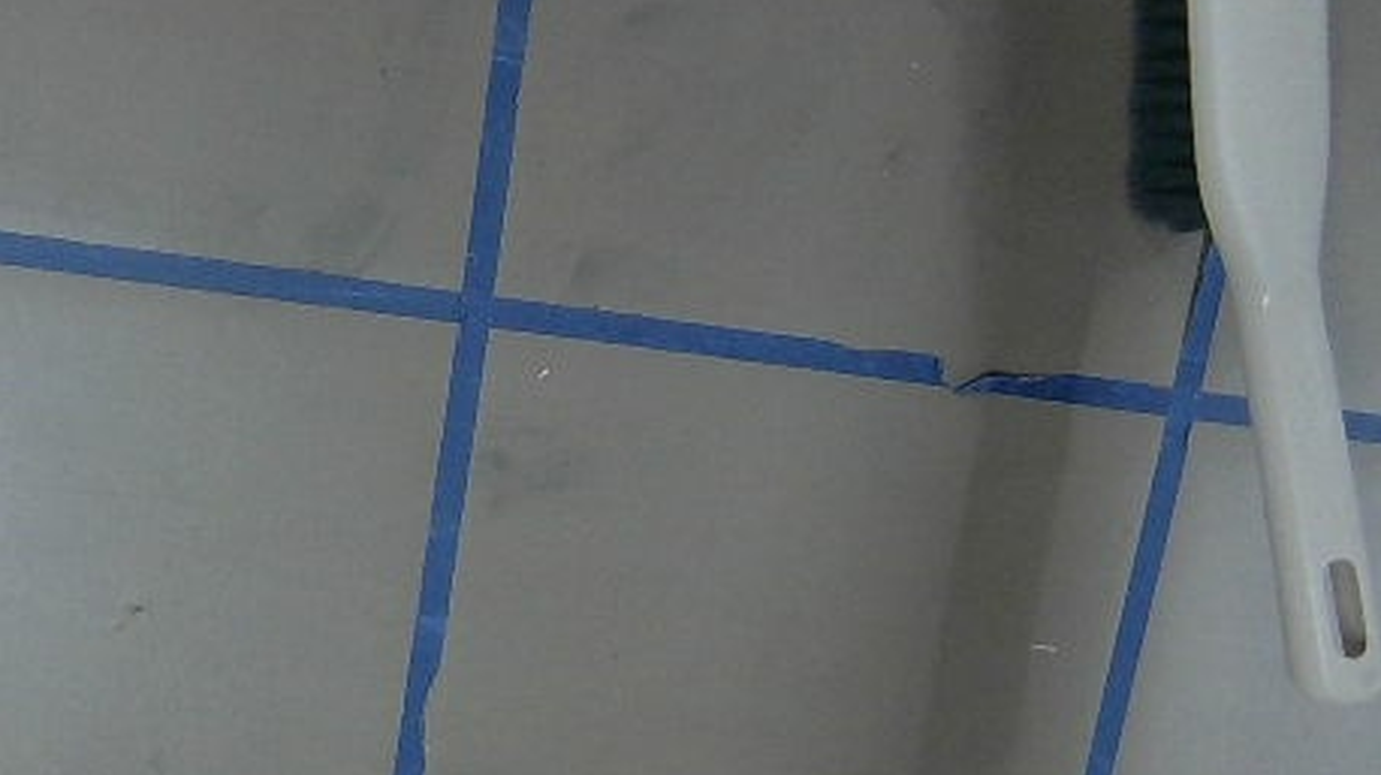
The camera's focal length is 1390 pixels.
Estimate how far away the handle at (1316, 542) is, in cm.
39.1
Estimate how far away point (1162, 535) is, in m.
0.476
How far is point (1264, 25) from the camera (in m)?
0.396
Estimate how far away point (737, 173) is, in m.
0.438
